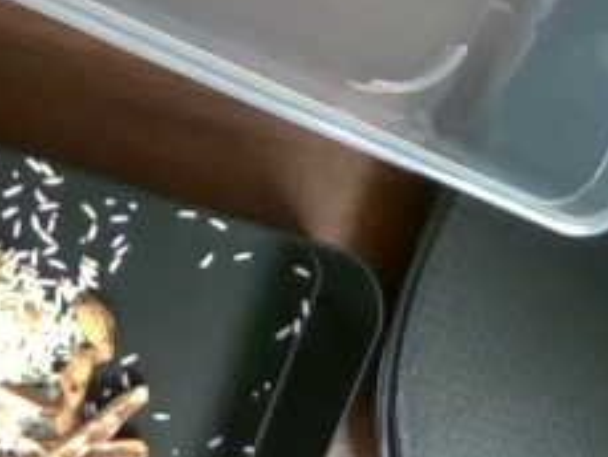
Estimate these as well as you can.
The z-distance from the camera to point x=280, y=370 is 34.4 centimetres.
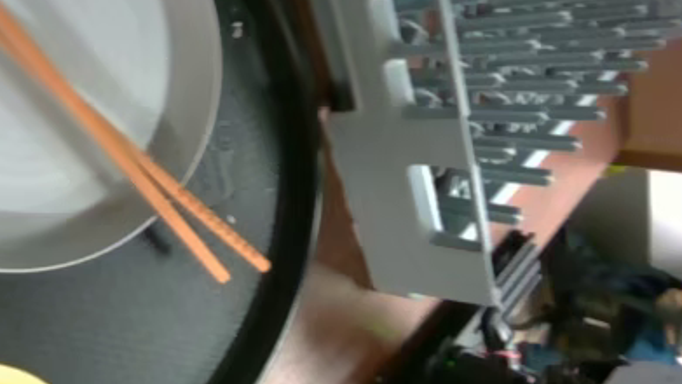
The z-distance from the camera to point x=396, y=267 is 43.2 centimetres.
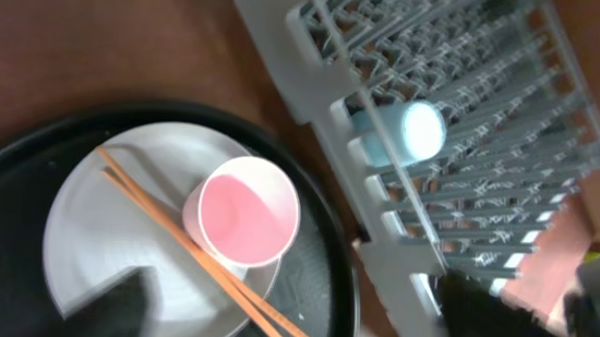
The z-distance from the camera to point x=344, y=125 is 34.7 centimetres.
